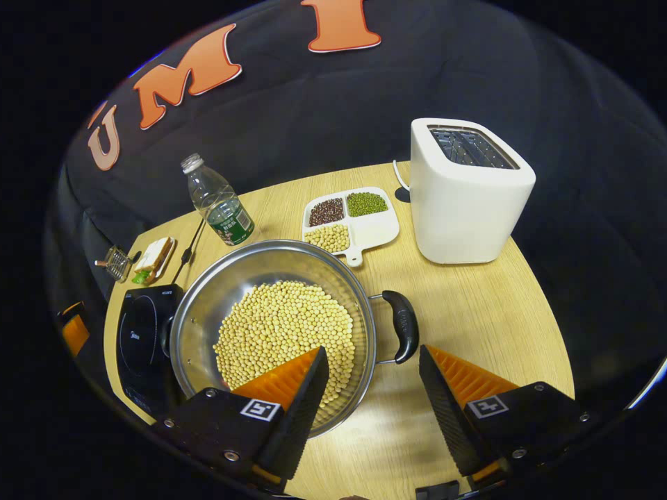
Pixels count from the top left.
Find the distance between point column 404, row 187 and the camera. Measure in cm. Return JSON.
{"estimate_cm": 41.1}
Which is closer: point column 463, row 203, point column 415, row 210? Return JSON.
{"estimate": "point column 463, row 203"}
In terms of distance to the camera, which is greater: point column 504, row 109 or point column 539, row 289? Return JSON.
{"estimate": "point column 504, row 109"}
